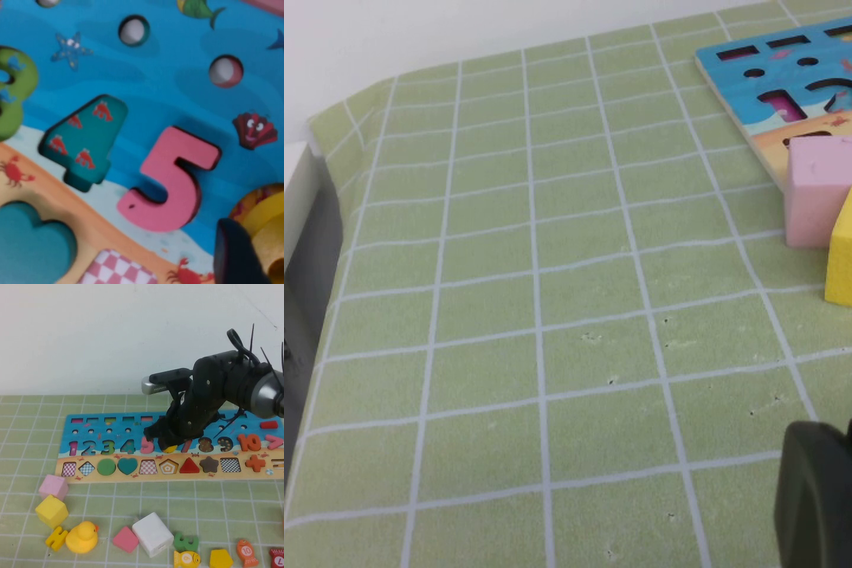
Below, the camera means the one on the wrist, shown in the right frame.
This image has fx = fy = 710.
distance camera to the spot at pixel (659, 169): 456 mm
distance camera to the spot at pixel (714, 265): 378 mm
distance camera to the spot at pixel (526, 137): 510 mm
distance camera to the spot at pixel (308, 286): 646 mm
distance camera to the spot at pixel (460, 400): 321 mm
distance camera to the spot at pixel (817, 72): 519 mm
